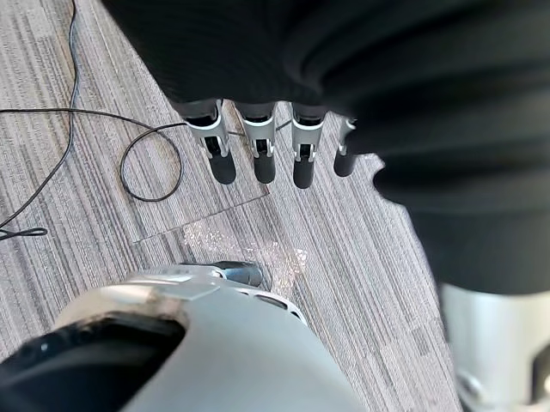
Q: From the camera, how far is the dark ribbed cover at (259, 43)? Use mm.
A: Estimated at 64 mm.
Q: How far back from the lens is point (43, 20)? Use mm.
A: It's 548 mm away.
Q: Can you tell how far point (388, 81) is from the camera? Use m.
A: I'd say 0.057 m.
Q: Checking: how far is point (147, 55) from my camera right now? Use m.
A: I'd say 0.074 m.
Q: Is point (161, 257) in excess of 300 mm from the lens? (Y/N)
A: Y
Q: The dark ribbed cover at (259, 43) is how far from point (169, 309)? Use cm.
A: Approximately 13.9 cm.
